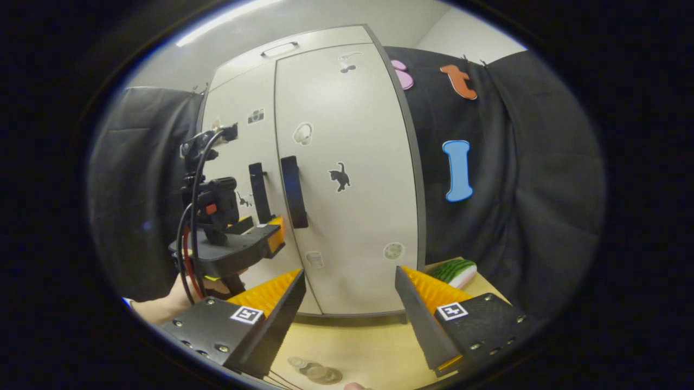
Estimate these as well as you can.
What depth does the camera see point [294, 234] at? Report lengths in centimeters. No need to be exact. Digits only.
34

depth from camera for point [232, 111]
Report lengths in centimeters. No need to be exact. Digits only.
30

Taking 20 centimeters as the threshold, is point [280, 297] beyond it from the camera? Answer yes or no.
no

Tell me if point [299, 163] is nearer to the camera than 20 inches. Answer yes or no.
yes

